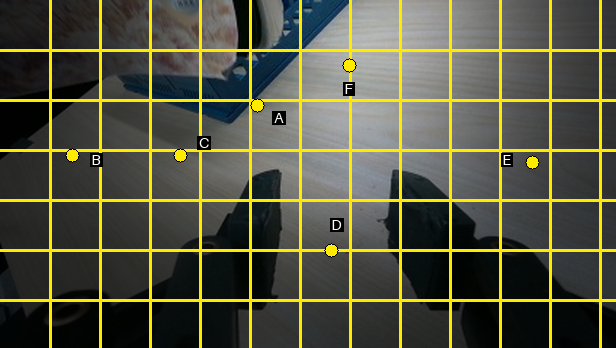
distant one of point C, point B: Point B.
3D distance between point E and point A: 215 mm.
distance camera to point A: 292 mm.
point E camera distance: 166 mm.
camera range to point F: 281 mm.
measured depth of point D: 175 mm.
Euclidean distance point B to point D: 341 mm.
